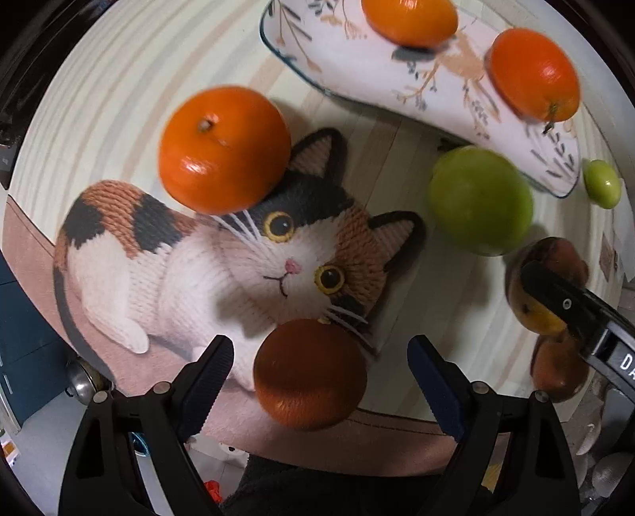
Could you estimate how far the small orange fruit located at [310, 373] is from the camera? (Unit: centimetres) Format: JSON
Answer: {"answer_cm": 9.0}
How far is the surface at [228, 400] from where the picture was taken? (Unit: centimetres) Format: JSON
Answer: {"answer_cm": 13.6}
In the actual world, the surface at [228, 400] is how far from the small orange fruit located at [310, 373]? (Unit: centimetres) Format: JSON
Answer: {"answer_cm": 8.6}
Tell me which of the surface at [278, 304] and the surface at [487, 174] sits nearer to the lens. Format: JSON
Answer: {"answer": "surface at [487, 174]"}
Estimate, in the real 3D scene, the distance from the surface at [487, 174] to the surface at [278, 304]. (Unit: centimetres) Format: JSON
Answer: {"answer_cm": 12.2}
